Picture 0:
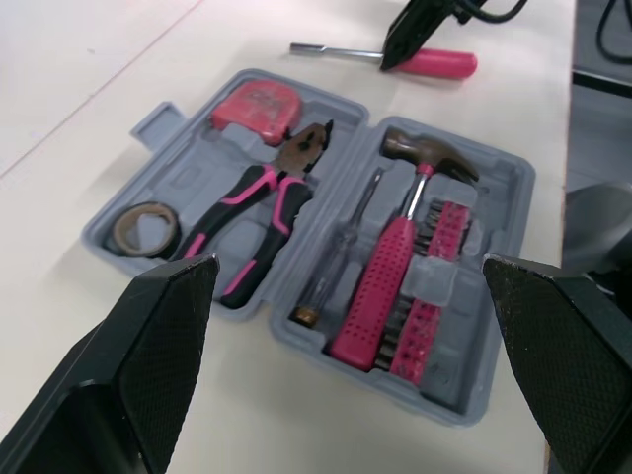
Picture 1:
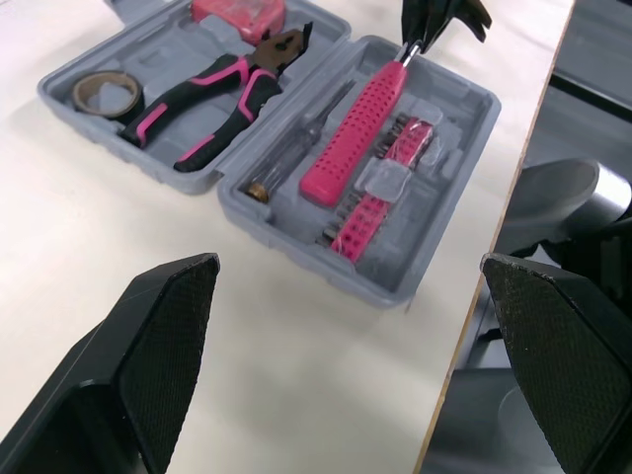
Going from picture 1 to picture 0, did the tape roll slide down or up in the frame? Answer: Down.
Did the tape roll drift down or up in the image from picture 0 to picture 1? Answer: Up.
